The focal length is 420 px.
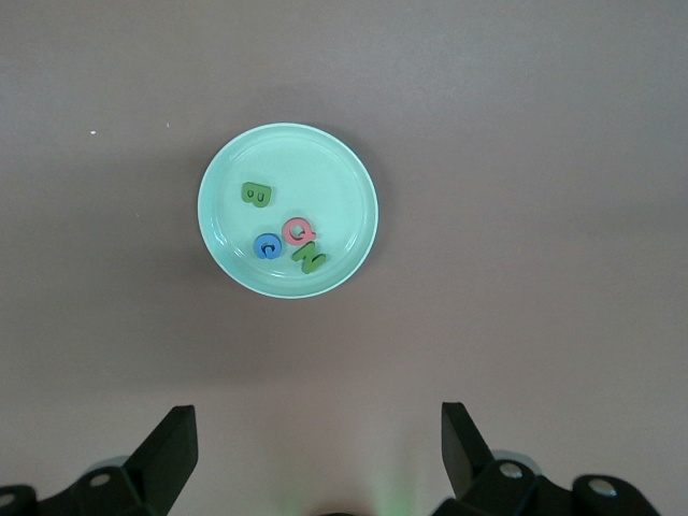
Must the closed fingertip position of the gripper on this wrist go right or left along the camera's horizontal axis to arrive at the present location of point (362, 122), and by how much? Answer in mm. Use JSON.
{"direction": "right", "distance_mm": 29}

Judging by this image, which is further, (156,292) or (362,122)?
(156,292)

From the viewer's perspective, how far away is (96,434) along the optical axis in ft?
1.917

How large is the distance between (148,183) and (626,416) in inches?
28.30

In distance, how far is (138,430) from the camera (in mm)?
584

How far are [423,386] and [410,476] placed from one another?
0.544 ft

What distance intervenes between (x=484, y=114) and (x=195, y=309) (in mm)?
412

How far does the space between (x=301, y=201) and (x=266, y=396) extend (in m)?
0.277

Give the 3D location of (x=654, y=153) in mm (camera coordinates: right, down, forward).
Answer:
(353, -122, 472)

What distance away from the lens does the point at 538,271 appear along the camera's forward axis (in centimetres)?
51.8

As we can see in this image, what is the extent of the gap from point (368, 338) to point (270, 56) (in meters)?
0.350

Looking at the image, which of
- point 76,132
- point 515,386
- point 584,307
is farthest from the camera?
point 515,386

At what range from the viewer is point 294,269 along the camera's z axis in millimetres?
501

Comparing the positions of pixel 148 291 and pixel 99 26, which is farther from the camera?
pixel 148 291

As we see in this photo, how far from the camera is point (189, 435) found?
5.64 inches

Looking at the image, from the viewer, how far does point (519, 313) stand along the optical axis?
53.8 centimetres

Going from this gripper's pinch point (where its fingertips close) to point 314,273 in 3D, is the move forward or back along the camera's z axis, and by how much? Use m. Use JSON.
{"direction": "forward", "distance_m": 0.337}

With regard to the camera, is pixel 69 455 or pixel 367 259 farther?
pixel 69 455

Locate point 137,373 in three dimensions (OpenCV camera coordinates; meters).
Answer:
(-0.279, 0.152, 0.551)

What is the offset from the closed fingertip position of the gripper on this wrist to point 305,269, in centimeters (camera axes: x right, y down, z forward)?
(-3.8, -4.8, 33.3)

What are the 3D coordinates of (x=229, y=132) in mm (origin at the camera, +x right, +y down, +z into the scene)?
(-127, -138, 451)

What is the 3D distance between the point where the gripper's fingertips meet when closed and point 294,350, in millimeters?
392

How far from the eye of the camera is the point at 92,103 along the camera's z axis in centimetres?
43.6

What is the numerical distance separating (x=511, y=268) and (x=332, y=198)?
23.8 centimetres

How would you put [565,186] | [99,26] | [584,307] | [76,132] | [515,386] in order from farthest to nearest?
1. [515,386]
2. [584,307]
3. [565,186]
4. [76,132]
5. [99,26]

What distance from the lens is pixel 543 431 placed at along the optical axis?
60.7 cm

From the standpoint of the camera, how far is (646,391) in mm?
588
